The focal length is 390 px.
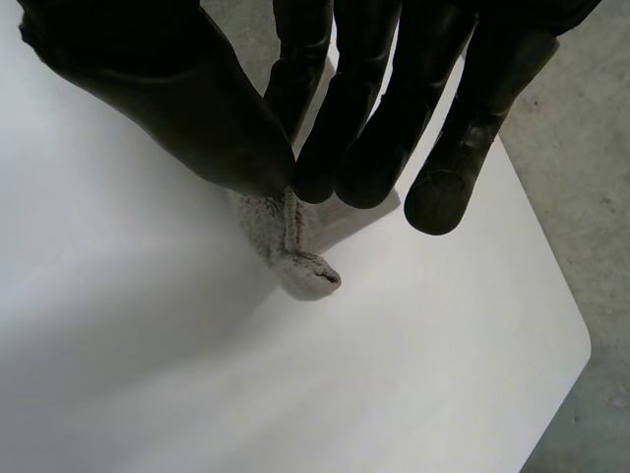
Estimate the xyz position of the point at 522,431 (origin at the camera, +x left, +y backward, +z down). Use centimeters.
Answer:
(-26.0, -47.3, 24.4)

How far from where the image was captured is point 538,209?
2.319 feet

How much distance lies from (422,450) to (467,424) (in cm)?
7.9

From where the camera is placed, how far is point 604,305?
2.179 ft

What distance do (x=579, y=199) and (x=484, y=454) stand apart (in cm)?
46.9

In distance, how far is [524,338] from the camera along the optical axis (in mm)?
542

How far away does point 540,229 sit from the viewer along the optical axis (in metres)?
0.705

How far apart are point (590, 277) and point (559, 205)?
0.135 metres

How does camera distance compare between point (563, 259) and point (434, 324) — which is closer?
point (434, 324)

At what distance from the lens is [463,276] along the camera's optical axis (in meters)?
0.493

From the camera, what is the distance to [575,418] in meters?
0.740

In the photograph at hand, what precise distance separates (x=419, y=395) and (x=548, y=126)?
0.541 meters

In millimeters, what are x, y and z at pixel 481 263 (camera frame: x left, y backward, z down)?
(-234, -532, 42)

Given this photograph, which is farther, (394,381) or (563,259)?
(563,259)

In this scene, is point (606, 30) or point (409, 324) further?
point (606, 30)

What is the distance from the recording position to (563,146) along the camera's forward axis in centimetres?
65.8

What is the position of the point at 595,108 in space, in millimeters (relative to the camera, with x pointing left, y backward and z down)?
(-454, -614, -199)

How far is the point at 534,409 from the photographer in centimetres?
50.3

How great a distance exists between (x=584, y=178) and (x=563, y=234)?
10.2 cm

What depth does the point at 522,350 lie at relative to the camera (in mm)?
532

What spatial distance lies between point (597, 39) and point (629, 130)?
0.149 metres
